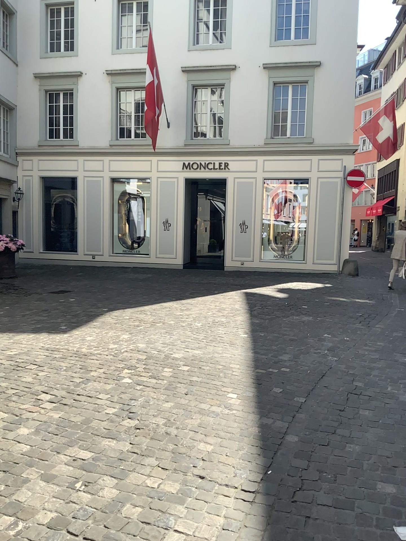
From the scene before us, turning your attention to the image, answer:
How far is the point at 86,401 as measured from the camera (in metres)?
3.46

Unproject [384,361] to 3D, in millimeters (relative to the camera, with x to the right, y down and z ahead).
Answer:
(1898, 970, 4734)

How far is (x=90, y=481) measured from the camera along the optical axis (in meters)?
2.45

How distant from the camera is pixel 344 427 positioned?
3.20 metres

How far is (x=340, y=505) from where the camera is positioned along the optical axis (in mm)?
2312

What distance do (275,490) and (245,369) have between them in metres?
1.90

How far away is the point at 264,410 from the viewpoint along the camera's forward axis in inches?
136

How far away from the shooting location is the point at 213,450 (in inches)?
111

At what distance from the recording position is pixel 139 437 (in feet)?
9.67

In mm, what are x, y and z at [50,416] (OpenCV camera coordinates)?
(-1082, 1042, 3189)

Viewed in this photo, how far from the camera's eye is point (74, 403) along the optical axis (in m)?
3.42

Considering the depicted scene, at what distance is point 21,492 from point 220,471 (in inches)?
42.3

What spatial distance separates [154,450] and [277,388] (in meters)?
1.44

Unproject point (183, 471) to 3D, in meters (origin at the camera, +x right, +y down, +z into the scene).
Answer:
(-0.11, 1.16, 2.59)

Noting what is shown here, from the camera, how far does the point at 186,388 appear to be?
3791 mm
